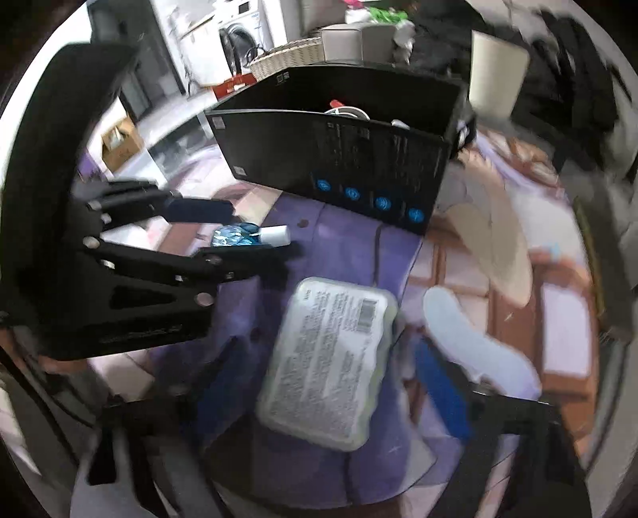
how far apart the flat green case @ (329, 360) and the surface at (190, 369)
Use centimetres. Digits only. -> 8.8
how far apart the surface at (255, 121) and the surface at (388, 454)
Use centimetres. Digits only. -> 21.4
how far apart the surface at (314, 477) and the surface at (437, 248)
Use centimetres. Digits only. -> 15.3
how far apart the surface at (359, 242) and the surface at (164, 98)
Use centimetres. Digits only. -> 383.4
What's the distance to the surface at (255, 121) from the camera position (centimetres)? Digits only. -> 13.7
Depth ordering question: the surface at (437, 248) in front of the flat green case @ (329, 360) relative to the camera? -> no
